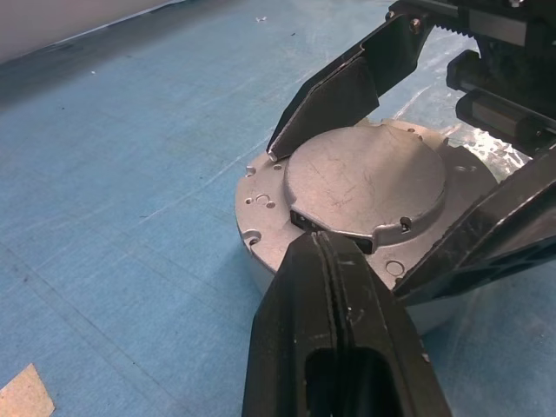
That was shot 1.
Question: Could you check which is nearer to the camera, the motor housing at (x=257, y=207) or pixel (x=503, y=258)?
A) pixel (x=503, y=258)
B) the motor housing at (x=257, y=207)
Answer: A

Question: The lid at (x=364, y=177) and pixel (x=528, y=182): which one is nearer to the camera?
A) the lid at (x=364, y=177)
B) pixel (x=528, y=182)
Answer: B

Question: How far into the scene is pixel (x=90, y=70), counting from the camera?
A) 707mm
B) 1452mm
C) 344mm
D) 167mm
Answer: C

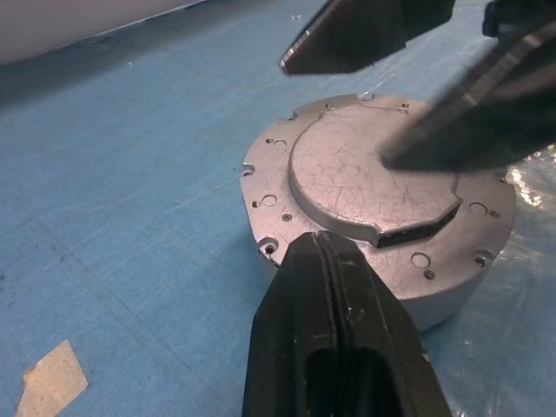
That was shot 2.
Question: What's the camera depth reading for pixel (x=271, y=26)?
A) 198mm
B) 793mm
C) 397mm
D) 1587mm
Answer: C

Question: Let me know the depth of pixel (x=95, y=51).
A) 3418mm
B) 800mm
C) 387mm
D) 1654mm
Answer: C

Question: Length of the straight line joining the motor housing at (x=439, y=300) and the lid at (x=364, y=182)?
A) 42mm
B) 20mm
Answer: A

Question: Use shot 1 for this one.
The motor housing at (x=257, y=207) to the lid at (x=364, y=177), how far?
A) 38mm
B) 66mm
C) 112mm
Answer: A

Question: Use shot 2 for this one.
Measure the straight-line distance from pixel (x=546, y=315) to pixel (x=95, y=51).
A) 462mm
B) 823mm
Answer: A

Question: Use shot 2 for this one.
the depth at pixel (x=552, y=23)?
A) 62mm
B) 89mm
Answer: A

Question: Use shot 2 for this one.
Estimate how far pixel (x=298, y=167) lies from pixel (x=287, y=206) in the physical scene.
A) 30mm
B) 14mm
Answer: B

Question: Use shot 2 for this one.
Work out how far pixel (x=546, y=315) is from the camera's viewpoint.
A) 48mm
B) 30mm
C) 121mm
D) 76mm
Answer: C

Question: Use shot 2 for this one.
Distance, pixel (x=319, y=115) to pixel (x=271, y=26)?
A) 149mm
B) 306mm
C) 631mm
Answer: B

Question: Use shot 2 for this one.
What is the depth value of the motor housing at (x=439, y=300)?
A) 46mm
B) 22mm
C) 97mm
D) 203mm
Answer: C

